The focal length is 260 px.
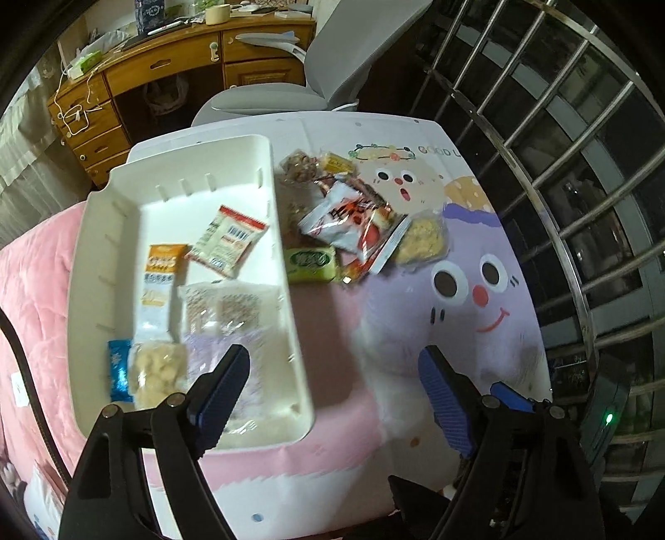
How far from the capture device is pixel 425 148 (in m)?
0.430

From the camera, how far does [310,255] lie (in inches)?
11.44

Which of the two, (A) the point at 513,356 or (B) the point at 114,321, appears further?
(A) the point at 513,356

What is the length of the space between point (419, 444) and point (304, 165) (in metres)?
0.392

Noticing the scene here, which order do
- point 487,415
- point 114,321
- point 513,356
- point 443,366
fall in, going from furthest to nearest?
1. point 513,356
2. point 114,321
3. point 443,366
4. point 487,415

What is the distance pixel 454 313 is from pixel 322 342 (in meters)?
0.183

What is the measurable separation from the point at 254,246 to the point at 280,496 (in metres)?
0.300

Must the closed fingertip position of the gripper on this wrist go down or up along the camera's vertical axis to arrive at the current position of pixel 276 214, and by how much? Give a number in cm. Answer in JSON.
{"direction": "up", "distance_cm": 9.6}

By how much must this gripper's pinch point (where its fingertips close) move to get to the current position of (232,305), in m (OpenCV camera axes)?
(-0.093, -0.012, 0.098)

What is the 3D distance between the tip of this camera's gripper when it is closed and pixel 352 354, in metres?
0.157

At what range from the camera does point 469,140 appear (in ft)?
1.682

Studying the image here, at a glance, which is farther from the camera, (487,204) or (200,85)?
(200,85)

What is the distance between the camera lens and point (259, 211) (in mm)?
316

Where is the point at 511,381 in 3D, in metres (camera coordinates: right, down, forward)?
(0.276, 0.152, 0.299)

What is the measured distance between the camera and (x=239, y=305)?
0.231m

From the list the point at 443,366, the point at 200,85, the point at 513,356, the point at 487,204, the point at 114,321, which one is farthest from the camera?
the point at 200,85

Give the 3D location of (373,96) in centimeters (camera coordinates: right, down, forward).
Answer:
(14.9, -66.3, 73.1)

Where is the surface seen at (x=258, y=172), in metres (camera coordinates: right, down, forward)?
(-0.095, -0.141, 0.301)

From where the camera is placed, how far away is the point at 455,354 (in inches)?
11.74

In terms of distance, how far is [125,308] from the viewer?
24.5 cm

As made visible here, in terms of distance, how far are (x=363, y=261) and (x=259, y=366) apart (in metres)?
0.148

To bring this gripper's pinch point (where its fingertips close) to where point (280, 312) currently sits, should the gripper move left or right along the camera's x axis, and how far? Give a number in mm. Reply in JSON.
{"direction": "left", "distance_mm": 50}

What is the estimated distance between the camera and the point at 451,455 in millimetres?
251

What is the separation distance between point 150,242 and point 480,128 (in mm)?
706

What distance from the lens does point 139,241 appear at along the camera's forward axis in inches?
10.83

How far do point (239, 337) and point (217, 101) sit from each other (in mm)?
441

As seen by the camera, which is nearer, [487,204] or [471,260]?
[471,260]
